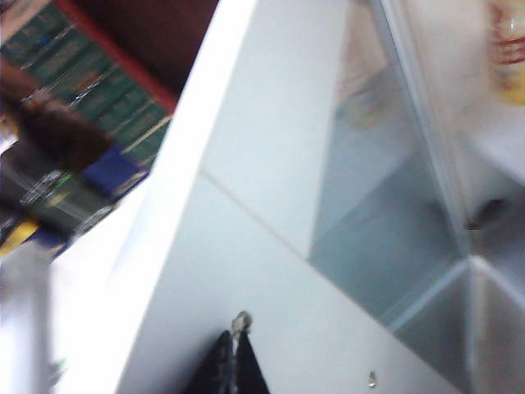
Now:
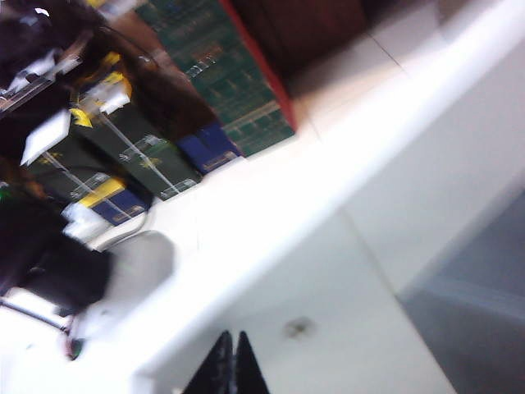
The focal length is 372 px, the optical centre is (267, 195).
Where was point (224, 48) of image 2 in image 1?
[99, 73]
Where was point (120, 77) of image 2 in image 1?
[2, 119]
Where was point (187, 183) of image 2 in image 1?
[103, 212]
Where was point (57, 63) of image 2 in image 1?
out of view
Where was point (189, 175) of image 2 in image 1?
[104, 203]
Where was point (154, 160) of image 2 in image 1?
[61, 197]
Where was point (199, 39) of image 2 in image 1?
[72, 70]
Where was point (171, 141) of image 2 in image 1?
[75, 175]
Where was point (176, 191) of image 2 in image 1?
[93, 221]
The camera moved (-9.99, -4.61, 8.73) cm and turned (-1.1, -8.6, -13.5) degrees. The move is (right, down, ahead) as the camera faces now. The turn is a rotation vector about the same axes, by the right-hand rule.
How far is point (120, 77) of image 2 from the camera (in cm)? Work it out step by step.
Same point in image 1: (2, 119)
Lens distortion: small
Corrected for the turn = (2, 119) rotated by (1.1, 8.6, 13.5) degrees = (100, 69)
Disparity in x = 100 - 120 = -20 px
Pixels from centre = 100 - 267 = -167 px
Depth = (focal length * move right - pixels from centre * move ahead) / disparity = (372 * (-9.99) - (-167) * 8.73) / (-20) = (-3716.28 - (-1457.91)) / (-20) = -2258.37 / (-20) = 112.9 cm
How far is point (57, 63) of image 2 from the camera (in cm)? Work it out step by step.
Same point in image 1: out of view, so can't triangulate
Estimated depth ≈ 110.4 cm
